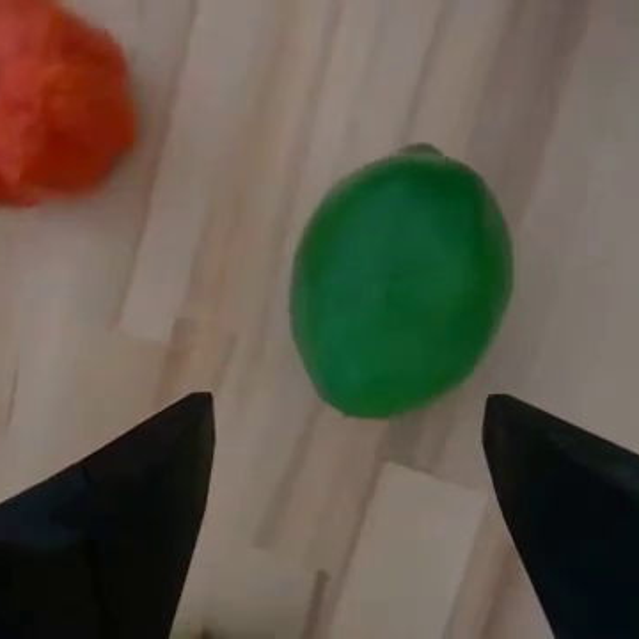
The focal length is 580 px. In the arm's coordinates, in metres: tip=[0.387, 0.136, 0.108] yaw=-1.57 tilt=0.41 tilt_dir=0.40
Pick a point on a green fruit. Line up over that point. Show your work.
Green fruit: pixel (405, 281)
Going straight down, the gripper lands at: (377, 396)
Offset right in the image ≈ 0.008 m
Offset up in the image ≈ 0.032 m
Image right, in the arm's axes = (cos(yaw), sin(yaw)) = (cos(-1.57), sin(-1.57)) = (0.001, -1.000)
Image up, in the arm's axes = (-sin(yaw), cos(yaw)) = (1.000, 0.001)
Move = offset right * image right + offset up * image up = 0.008 * (0.001, -1.000) + 0.032 * (1.000, 0.001) = (0.032, -0.008) m
Target = tip + move = (0.387, 0.136) + (0.032, -0.008) = (0.419, 0.128) m
Length of the move = sqrt(0.032^2 + (-0.008)^2) = 0.033 m
Lined up before the move (within 0.02 m)? 0.033 >= 0.02, so no
